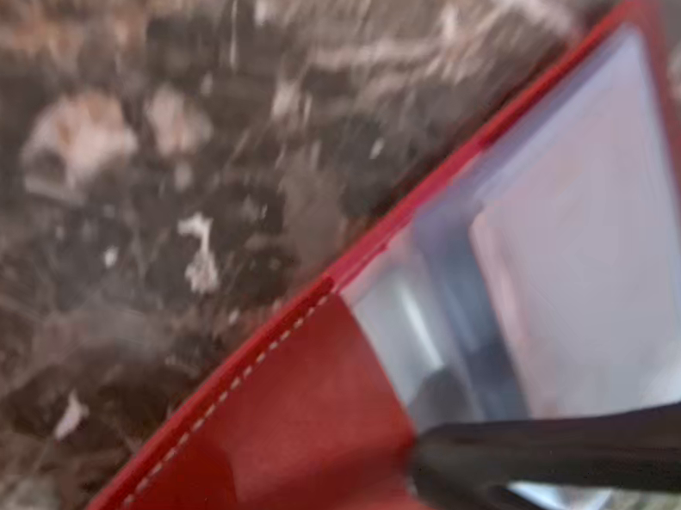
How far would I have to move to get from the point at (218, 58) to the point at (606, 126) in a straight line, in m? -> 0.095 m
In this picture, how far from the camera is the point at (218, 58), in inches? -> 3.5 in
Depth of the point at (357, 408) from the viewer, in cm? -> 11.8 cm
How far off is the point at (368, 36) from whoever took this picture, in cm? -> 10.5 cm
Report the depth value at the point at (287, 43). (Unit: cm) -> 9.5 cm
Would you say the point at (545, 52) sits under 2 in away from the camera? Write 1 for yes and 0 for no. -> 0
